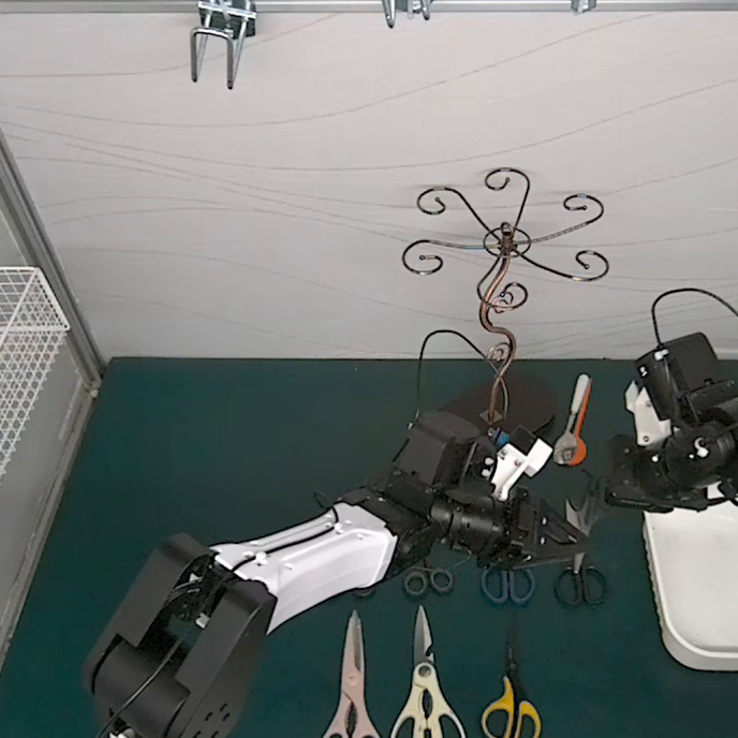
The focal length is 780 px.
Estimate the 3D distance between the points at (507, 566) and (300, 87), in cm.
61.4
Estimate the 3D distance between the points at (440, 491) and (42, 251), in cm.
70.4
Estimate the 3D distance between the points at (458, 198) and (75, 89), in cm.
47.0
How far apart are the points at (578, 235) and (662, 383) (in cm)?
31.6
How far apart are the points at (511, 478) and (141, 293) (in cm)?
67.4
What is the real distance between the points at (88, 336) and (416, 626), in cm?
69.1
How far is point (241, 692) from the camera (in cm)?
52.2
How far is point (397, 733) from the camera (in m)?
0.87
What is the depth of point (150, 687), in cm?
50.2
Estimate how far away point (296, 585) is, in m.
0.56
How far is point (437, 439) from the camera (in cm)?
73.3
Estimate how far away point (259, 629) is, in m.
0.50
